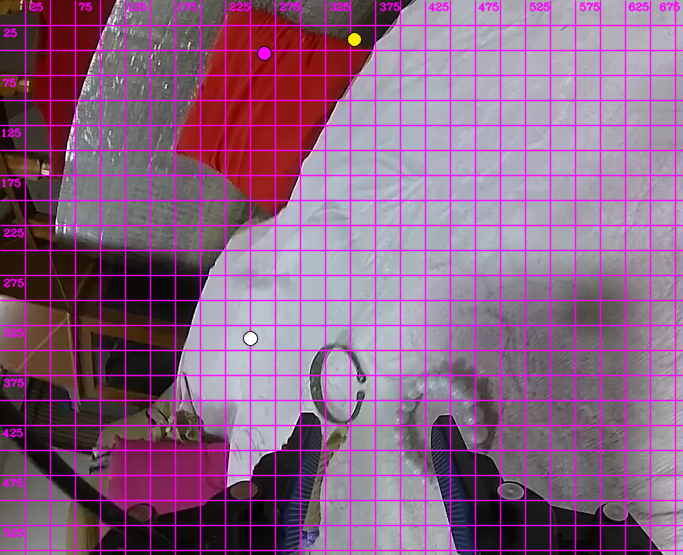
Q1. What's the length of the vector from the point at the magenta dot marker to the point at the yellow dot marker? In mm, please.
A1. 247 millimetres.

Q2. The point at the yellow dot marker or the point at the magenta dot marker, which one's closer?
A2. The point at the magenta dot marker.

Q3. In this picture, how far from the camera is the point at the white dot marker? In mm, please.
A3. 572 millimetres.

